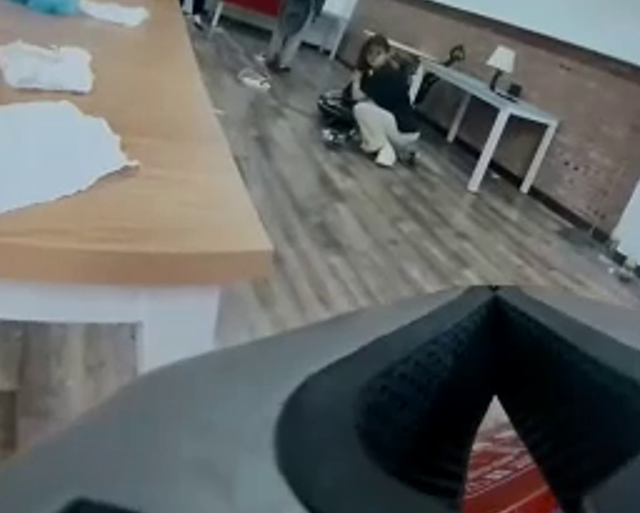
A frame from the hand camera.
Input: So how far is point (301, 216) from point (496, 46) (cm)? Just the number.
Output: 283.2
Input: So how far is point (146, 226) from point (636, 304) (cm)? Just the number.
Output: 243.9
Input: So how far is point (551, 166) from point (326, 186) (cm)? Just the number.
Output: 200.7
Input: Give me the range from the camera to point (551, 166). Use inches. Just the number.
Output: 108.3
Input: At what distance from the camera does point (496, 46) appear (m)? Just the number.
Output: 3.064
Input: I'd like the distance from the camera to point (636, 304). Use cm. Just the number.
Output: 178.3
